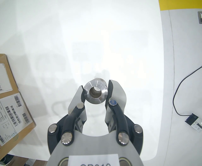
The point at (137,12) sits 13.9 cm from the camera.
When the short hollow silver metal cylinder seen at (90,88) and the point at (106,61) are compared by distance to the camera, the closer is the short hollow silver metal cylinder seen at (90,88).
The estimated depth of the point at (134,128) from the camera is 6.9 cm.
